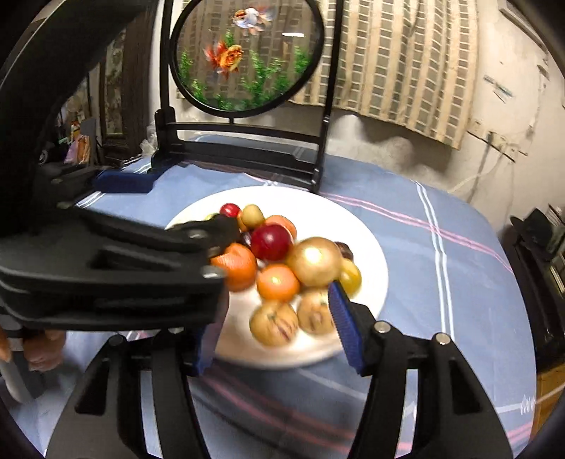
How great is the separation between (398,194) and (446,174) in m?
0.67

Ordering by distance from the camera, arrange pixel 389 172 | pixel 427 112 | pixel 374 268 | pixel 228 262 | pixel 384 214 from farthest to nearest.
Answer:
pixel 427 112 → pixel 389 172 → pixel 384 214 → pixel 374 268 → pixel 228 262

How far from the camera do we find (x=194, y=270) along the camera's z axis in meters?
0.07

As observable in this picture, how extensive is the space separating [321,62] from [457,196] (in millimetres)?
829

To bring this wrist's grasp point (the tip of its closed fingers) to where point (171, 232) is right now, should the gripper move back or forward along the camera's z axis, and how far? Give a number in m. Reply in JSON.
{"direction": "back", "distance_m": 0.060}

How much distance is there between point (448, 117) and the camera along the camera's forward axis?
0.55 metres

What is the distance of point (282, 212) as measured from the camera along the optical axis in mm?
311

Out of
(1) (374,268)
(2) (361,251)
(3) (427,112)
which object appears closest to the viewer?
(1) (374,268)

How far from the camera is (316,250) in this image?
7.18 inches

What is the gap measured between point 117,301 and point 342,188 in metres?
0.39

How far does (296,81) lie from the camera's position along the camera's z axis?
0.28 m

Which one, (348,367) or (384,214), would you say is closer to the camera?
(348,367)

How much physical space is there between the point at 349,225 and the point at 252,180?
0.21 meters

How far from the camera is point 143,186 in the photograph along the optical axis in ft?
0.53

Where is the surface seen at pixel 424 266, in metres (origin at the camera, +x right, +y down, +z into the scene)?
(0.196, 0.048, 0.244)

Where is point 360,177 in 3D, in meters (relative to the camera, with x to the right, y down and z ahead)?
(0.171, -0.112, 0.427)

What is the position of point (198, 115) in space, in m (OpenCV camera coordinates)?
(-0.487, -0.692, 1.106)

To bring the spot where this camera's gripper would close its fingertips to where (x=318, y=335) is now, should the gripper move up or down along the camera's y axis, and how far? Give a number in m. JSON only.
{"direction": "down", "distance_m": 0.050}

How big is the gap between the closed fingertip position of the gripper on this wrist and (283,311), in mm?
45

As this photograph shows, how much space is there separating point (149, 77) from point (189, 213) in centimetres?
151.5

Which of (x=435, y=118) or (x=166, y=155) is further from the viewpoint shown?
(x=435, y=118)

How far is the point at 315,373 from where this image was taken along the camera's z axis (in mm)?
155

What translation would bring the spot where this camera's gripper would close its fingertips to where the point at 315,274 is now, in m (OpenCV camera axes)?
(0.029, 0.000, 0.048)

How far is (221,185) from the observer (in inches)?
14.92

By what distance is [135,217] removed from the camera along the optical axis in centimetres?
29.3

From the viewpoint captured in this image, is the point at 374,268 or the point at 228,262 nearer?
the point at 228,262

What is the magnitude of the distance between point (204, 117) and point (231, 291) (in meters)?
1.22
